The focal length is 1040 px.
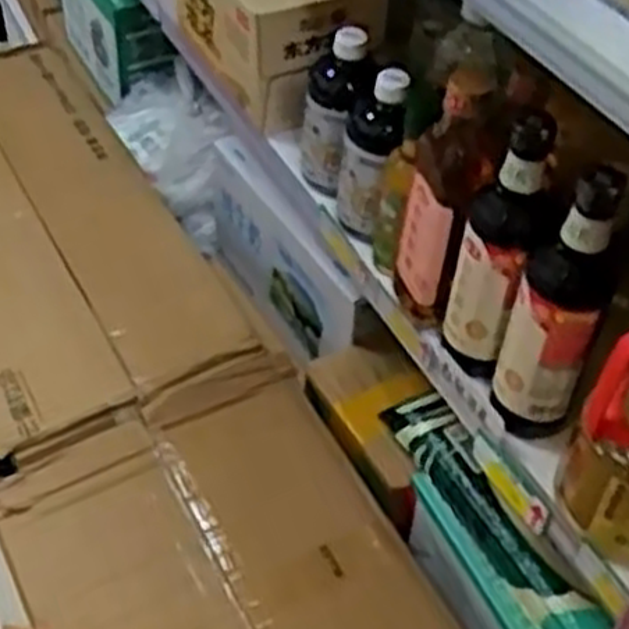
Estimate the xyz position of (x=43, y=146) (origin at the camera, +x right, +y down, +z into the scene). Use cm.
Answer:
(-36.2, -22.3, 135.2)

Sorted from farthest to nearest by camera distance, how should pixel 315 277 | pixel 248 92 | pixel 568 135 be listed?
pixel 315 277 → pixel 248 92 → pixel 568 135

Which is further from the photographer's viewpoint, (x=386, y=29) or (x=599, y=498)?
(x=386, y=29)

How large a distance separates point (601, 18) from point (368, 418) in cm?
54.2

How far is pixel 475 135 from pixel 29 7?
54.90 inches

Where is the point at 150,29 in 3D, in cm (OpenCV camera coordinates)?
(-24.2, -42.1, 149.2)

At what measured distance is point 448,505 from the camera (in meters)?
1.000

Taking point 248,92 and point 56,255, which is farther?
point 56,255

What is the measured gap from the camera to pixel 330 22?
3.346 feet

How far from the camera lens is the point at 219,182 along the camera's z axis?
136.5 cm

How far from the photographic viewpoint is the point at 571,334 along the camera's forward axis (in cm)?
77.6

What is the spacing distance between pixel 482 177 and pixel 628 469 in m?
0.235

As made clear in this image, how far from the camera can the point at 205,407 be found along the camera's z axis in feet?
3.475

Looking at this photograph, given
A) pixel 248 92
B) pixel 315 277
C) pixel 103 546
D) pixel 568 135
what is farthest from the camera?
pixel 315 277

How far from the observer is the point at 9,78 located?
1377 mm

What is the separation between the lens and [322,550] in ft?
3.210

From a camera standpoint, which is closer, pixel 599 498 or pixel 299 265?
pixel 599 498

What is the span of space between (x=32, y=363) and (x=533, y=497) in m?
0.724

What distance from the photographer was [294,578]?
97.3cm

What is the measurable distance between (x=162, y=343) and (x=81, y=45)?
2.363 feet

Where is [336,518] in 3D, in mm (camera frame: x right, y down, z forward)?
(19, 189, 993)

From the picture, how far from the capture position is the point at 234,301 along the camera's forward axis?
120.8cm

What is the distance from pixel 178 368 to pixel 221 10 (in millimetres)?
397
